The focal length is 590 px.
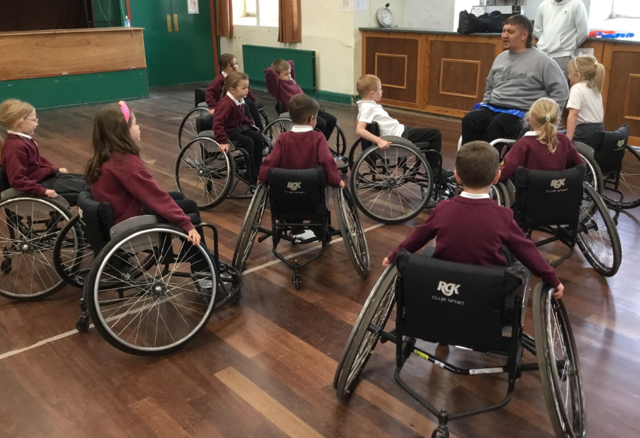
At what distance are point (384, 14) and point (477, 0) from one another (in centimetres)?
112

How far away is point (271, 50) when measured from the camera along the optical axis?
8442 mm

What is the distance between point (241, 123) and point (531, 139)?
6.45ft

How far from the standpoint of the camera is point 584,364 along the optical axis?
7.10ft

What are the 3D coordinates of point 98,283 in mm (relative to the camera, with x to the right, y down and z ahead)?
(-801, 234, 2139)

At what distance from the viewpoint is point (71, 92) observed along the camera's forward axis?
25.1 ft

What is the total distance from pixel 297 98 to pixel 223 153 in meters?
1.04

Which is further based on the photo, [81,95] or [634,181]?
[81,95]

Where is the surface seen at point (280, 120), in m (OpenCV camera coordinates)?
(-0.29, -0.72, 4.31)

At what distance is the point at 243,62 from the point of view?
9078mm

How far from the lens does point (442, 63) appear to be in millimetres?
6516

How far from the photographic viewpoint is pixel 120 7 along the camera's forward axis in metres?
8.41

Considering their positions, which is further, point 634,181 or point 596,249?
point 634,181

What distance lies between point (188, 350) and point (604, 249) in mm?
2220

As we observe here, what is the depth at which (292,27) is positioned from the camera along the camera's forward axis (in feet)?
25.8

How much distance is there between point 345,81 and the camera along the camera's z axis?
752 cm

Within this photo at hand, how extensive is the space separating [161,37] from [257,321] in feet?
24.8

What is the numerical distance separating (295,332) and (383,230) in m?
1.24

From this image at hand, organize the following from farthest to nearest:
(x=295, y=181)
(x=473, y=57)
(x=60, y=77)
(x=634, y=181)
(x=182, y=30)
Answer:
(x=182, y=30)
(x=60, y=77)
(x=473, y=57)
(x=634, y=181)
(x=295, y=181)

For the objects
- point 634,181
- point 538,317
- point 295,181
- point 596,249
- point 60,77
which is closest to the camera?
point 538,317

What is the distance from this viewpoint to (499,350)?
65.7 inches

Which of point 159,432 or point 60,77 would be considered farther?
point 60,77

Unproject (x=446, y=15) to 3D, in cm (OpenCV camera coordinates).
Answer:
(153, -245, 712)
